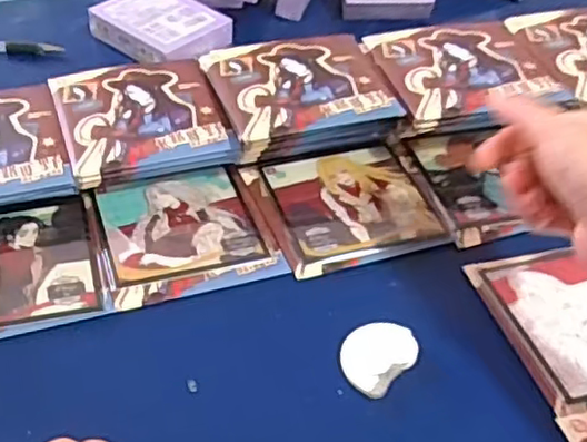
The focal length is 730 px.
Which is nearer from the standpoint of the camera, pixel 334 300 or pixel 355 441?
pixel 355 441

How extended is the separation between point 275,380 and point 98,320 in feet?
0.381

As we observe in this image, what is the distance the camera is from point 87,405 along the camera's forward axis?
0.402m

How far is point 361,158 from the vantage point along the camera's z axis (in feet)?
1.888

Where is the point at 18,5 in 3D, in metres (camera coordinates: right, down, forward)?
(-0.279, -0.219, 0.736)

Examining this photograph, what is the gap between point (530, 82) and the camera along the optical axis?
0.576 metres

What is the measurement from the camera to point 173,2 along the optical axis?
701mm

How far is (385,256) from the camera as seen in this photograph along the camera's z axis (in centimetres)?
50.4

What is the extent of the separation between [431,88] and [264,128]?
135mm

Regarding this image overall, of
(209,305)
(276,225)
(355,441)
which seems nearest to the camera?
(355,441)

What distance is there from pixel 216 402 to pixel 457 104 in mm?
281

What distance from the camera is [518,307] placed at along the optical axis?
1.562ft

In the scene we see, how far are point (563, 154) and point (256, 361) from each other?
201 millimetres

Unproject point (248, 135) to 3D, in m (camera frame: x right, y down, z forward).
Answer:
(-0.032, -0.059, 0.518)

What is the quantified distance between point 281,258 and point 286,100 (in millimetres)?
121

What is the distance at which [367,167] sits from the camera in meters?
0.566

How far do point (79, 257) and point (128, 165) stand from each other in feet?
0.239

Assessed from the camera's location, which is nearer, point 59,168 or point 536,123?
point 536,123

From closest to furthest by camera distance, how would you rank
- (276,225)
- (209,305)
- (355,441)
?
(355,441), (209,305), (276,225)

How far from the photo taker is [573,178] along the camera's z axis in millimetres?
395

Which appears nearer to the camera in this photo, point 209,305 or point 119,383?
point 119,383

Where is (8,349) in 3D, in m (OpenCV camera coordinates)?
(-0.170, 0.076, 0.420)

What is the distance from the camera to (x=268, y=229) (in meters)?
0.512
